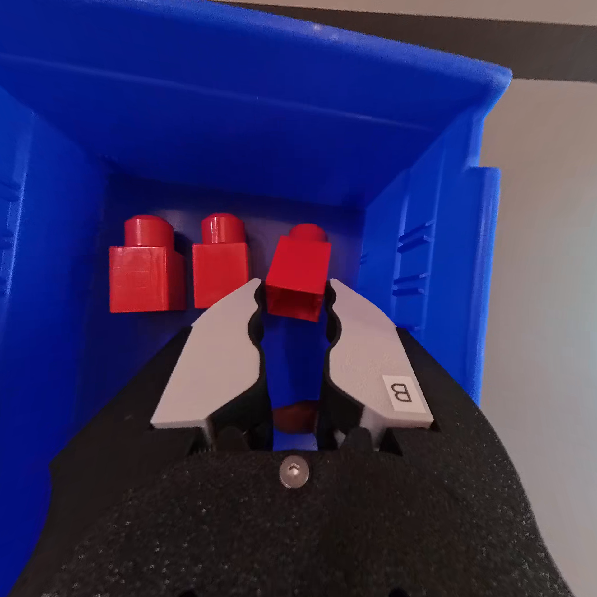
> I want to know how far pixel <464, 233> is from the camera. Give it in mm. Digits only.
92
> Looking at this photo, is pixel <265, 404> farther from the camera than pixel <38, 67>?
no
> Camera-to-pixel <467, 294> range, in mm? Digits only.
87
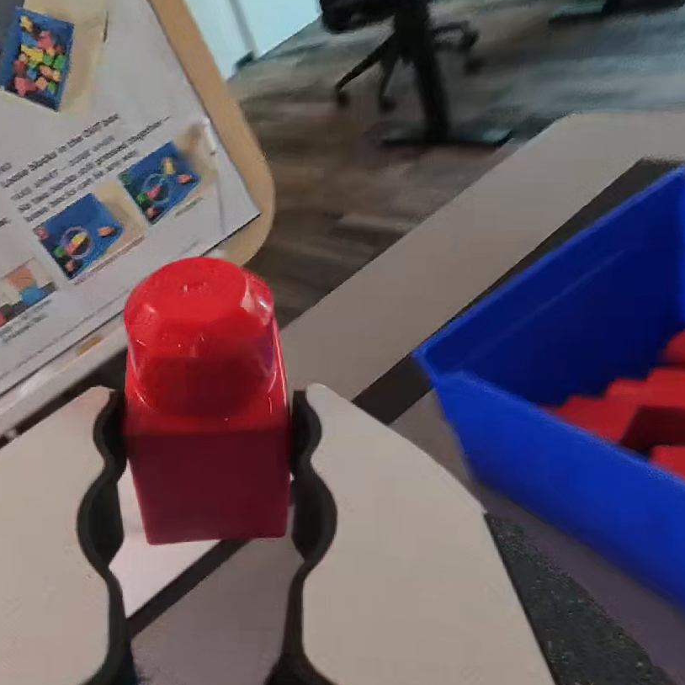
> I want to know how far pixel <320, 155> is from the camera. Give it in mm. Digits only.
3157
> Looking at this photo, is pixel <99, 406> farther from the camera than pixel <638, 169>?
no
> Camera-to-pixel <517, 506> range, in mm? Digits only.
427
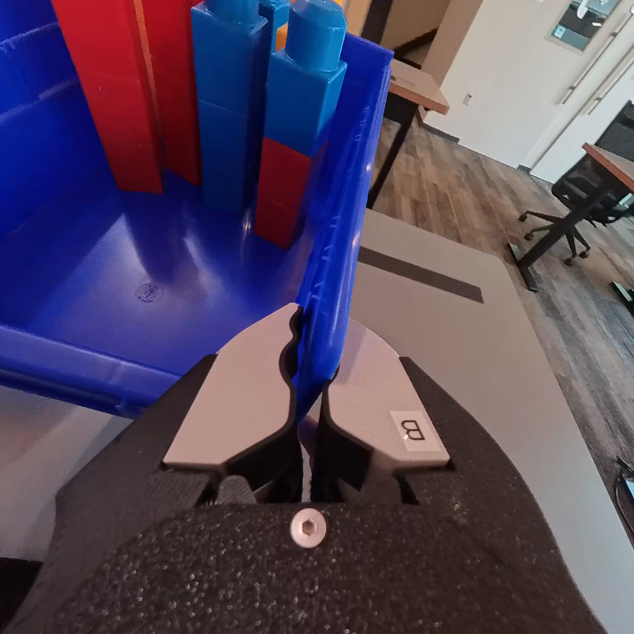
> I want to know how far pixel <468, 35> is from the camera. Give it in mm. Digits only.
3362
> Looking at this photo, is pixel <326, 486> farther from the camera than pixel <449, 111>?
no
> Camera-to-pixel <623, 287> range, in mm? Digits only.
2645
